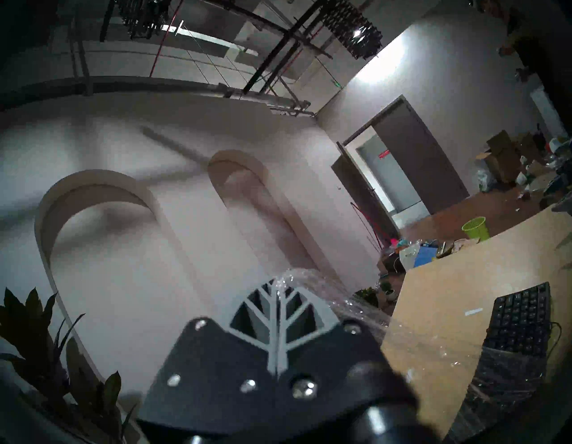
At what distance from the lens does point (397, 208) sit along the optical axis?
4.54 meters

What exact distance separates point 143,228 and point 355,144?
4391 millimetres

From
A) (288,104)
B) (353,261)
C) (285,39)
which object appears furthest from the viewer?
(288,104)

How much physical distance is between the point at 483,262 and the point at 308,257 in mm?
2059

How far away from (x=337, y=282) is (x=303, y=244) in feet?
1.90

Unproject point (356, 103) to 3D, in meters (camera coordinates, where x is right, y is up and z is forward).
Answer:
(1.489, 2.341, 4.116)

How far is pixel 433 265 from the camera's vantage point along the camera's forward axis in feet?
2.47

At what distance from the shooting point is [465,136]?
10.249ft

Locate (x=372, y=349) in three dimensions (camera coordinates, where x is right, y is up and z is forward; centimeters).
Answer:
(2.9, -4.1, 6.5)

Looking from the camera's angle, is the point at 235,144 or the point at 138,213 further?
the point at 235,144

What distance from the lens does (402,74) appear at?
11.241ft

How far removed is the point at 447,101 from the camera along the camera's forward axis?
3121 millimetres

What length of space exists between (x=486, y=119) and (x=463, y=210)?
155.8 cm

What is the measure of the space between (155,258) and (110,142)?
954 millimetres

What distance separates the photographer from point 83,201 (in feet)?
4.41

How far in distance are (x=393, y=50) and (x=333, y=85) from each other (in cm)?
134.3

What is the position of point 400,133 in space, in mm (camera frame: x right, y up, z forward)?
(2152, 1587, 3736)

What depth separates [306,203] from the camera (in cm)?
271.8

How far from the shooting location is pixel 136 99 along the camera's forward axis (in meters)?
1.79

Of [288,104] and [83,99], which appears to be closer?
[83,99]

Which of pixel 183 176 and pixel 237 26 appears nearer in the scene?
pixel 183 176

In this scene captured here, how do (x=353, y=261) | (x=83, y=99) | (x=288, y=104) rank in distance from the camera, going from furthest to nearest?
(x=288, y=104) → (x=353, y=261) → (x=83, y=99)

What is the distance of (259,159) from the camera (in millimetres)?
2516
